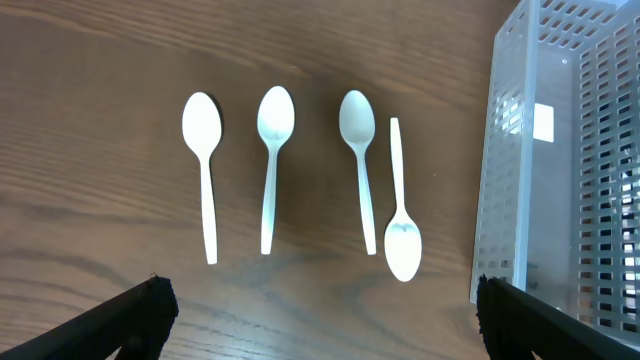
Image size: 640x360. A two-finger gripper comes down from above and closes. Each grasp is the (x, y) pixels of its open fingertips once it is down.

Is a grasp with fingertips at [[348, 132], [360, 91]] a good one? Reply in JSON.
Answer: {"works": false, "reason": "finger_hits_object"}

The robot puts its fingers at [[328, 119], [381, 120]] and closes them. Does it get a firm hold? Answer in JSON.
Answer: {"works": true}

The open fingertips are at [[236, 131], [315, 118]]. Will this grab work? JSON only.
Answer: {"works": true}

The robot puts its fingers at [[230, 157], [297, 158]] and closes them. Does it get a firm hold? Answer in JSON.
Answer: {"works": false, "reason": "slips"}

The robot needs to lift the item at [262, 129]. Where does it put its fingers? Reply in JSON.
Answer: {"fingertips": [[247, 120], [304, 122]]}

